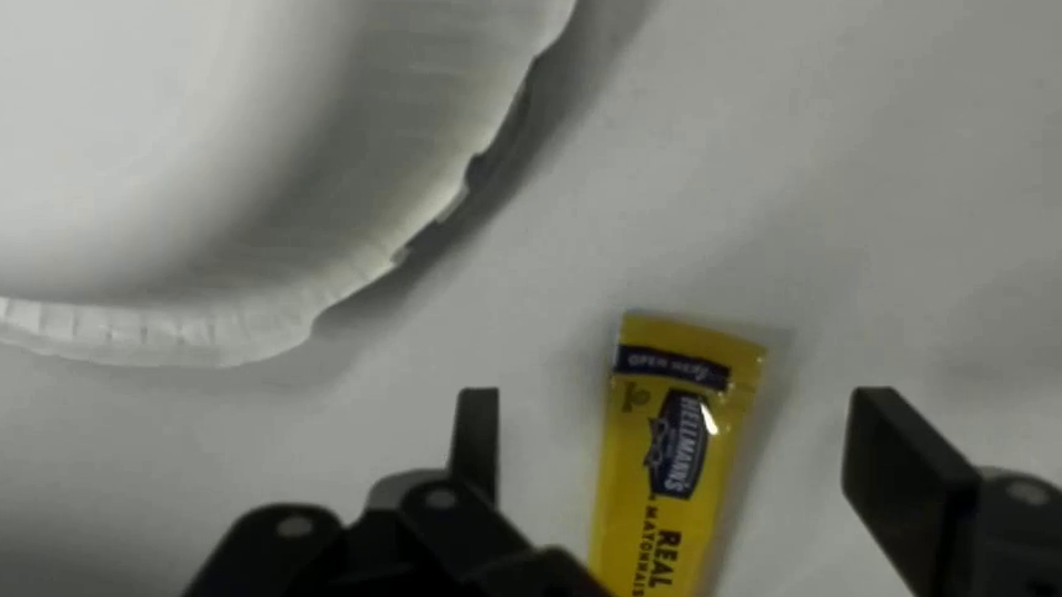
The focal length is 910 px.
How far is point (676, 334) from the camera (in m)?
0.173
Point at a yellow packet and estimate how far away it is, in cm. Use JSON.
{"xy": [686, 370], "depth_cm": 17.4}
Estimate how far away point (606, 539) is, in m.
0.193
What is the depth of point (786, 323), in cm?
17.8
